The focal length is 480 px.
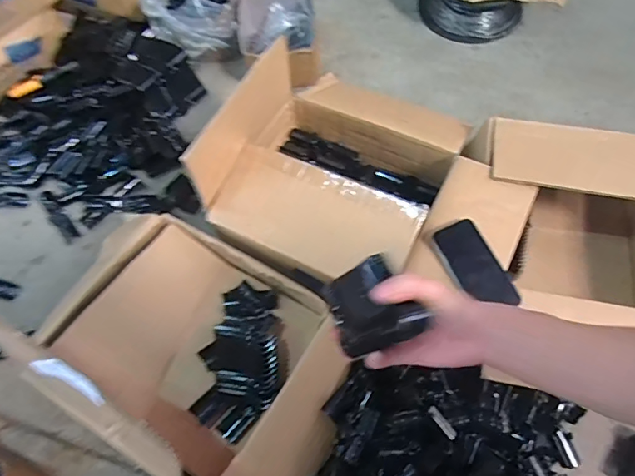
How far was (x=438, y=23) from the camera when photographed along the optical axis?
107.3 cm

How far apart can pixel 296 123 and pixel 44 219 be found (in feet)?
1.617

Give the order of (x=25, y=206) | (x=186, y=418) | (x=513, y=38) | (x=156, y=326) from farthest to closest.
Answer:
(x=513, y=38) → (x=25, y=206) → (x=156, y=326) → (x=186, y=418)

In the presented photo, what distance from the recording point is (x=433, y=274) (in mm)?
659

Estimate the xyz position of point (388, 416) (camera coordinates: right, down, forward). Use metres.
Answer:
(0.091, 0.228, 0.613)

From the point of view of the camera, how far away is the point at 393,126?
803mm

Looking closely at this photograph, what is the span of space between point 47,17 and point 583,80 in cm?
113.8

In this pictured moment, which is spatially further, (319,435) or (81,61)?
(81,61)

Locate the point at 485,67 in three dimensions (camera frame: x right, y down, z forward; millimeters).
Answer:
(358, -362, 1004)

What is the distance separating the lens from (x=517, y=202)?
2.360 feet

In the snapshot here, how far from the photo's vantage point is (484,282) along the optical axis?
64.9 cm

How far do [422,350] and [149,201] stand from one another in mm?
639

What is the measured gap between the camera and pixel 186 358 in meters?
0.711

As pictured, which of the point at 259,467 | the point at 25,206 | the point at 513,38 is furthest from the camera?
the point at 513,38

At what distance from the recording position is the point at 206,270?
2.510ft

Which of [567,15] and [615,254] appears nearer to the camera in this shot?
[615,254]

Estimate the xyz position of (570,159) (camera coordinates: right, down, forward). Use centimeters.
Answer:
(38.9, -12.1, 71.4)

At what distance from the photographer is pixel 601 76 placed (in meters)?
0.986

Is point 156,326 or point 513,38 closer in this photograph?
point 156,326

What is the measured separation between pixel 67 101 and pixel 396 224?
2.352 feet

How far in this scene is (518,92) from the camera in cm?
98.9

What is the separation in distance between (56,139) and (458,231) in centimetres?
77.7

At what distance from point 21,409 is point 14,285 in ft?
0.704
